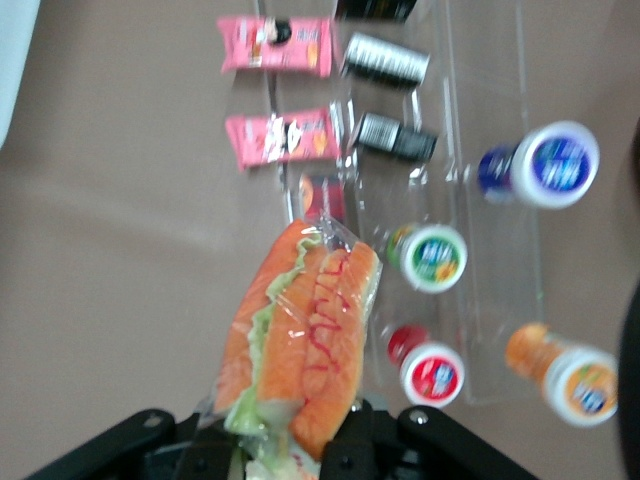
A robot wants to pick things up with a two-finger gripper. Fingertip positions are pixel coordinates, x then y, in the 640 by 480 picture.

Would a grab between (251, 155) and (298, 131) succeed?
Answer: No

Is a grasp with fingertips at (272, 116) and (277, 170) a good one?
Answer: Yes

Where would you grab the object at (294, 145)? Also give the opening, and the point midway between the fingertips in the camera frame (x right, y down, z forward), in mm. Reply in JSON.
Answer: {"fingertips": [[281, 112], [287, 171]], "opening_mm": 69, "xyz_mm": [-47, -116, 453]}

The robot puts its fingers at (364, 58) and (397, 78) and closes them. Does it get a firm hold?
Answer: No

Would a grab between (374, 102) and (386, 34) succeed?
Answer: Yes

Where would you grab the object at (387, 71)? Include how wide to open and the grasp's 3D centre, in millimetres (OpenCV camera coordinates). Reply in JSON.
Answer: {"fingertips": [[339, 48], [421, 88]], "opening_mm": 89, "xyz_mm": [55, -168, 373]}

